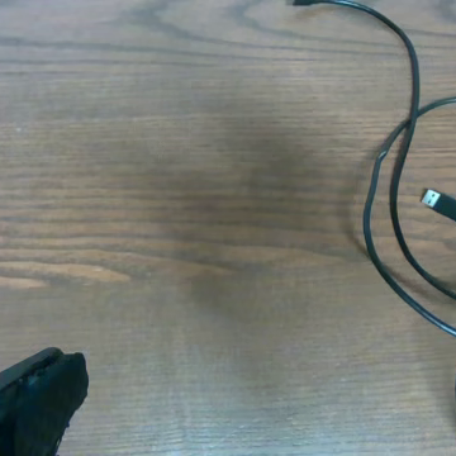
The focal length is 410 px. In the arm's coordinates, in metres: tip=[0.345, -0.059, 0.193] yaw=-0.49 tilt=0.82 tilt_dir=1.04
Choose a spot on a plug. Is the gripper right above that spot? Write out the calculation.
Plug: at (443, 202)
Going straight down, the gripper lands at: (258, 381)
Offset right in the picture ≈ 0.146 m
Offset up in the picture ≈ 0.138 m
Picture right, in the arm's axes = (cos(yaw), sin(yaw)) = (cos(-0.49), sin(-0.49)) = (0.882, -0.471)
Picture up, in the arm's axes = (-sin(yaw), cos(yaw)) = (0.471, 0.882)
Move = offset right × picture right + offset up × picture up = 0.146 × (0.882, -0.471) + 0.138 × (0.471, 0.882) = (0.194, 0.053) m
New position = tip + move = (0.345, -0.059) + (0.194, 0.053) = (0.539, -0.006) m
Length of the move = √(0.194² + 0.053²) = 0.201 m
Lined up (within 0.02 m)? 0.201 ≥ 0.02, so no
